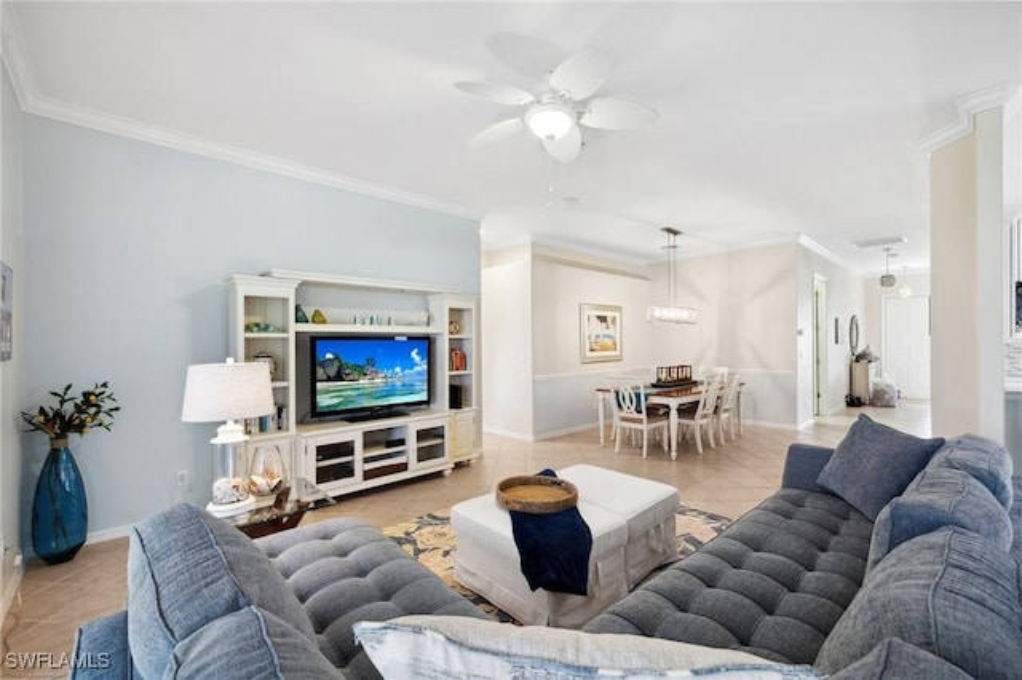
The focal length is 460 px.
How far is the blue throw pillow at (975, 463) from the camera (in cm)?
173.3
